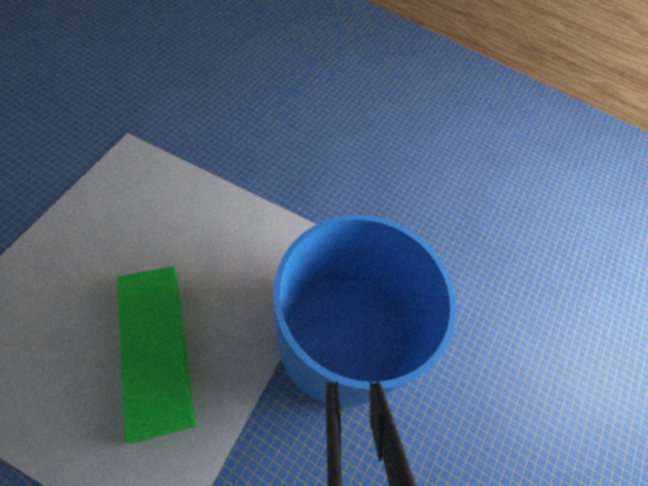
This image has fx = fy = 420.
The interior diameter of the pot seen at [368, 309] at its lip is 12.8 cm.
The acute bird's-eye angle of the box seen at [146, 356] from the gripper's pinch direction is 75 deg.
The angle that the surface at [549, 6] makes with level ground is 90 deg.
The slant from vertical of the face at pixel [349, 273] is 2 deg.
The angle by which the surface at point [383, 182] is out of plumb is 90 deg.
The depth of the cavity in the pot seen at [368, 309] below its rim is 11.3 cm.
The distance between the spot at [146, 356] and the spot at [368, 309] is 21.2 cm.
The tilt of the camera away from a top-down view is 29 deg.
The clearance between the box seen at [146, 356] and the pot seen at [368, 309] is 8.2 cm.
